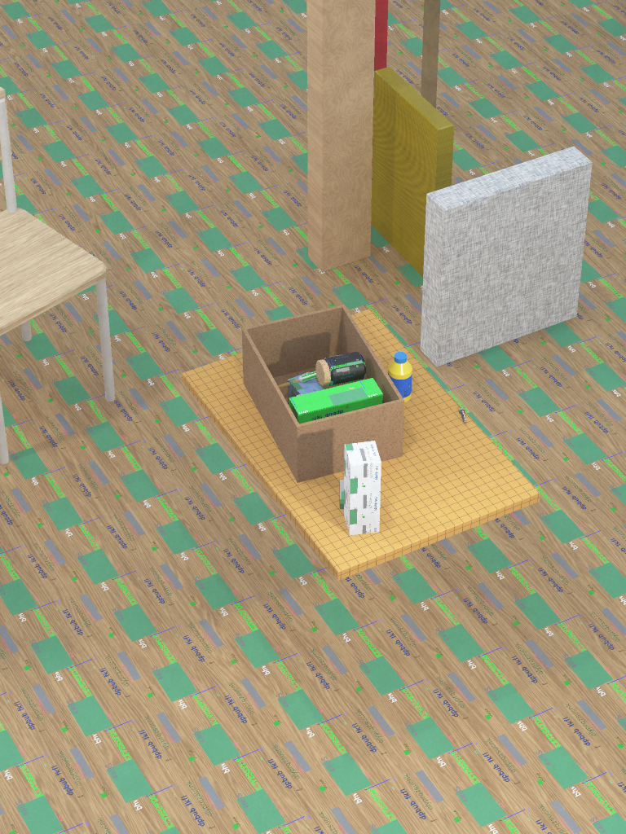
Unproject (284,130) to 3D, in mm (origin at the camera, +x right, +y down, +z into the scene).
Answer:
(-94, -955, 7052)

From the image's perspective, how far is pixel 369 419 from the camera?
4800mm

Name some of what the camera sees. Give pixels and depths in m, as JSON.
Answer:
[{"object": "bottle", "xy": [401, 375], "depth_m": 5.002}, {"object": "screwdriver", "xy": [301, 379], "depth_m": 4.980}]

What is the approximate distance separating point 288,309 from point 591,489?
1.141m

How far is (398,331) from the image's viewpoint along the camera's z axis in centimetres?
624.1

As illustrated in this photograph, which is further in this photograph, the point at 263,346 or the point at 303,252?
the point at 303,252

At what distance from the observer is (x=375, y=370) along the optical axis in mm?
4932

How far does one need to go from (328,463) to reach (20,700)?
3.274ft

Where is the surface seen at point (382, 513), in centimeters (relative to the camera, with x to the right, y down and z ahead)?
(15.7, 21.8, 476.9)

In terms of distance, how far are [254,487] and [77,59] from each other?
2.304 metres

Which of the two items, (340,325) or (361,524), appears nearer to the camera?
(361,524)

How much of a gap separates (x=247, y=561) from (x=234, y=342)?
912 mm

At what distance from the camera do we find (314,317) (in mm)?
5052

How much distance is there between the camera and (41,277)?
5681mm

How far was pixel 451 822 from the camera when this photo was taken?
487.0cm

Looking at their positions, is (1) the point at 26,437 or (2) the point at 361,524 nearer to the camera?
(2) the point at 361,524

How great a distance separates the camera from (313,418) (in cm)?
482.2

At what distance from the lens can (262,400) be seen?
498.0cm
